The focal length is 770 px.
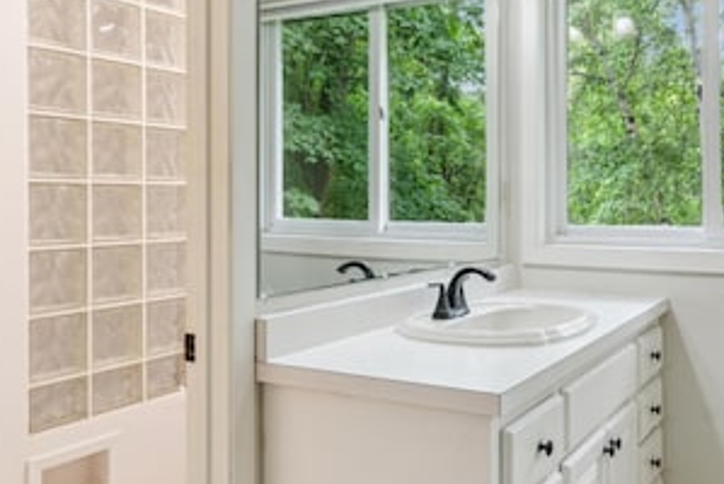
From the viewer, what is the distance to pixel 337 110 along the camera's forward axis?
2.00 meters

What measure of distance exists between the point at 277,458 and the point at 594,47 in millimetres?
1702

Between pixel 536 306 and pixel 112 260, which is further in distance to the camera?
pixel 112 260

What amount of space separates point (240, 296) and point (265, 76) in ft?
1.55

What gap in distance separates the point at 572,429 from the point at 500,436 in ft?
1.18

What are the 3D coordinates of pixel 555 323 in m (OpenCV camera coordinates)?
(0.55, 0.23, 2.13)

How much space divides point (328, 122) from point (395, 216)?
14.6 inches

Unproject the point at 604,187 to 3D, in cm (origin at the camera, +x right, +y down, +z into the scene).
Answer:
(83, -19, 255)

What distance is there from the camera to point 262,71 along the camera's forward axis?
1.69 meters

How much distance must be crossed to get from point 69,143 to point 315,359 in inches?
49.3

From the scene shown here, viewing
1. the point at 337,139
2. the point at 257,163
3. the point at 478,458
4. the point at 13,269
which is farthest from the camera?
the point at 13,269

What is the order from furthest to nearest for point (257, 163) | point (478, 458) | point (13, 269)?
point (13, 269) → point (257, 163) → point (478, 458)

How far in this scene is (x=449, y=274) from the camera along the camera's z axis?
2322mm

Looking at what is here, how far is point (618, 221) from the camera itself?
2.53 metres

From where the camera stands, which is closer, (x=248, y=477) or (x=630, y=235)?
(x=248, y=477)

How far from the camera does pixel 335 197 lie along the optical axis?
6.44ft

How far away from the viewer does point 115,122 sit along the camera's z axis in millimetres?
2631

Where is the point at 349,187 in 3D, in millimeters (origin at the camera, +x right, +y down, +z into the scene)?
(-23, -143, 2019)

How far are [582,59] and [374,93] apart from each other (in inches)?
34.7

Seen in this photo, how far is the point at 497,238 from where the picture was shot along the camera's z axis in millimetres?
2590

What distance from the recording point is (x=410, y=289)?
2125 millimetres

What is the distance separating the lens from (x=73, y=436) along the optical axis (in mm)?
2529

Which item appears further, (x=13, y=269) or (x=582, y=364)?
(x=13, y=269)
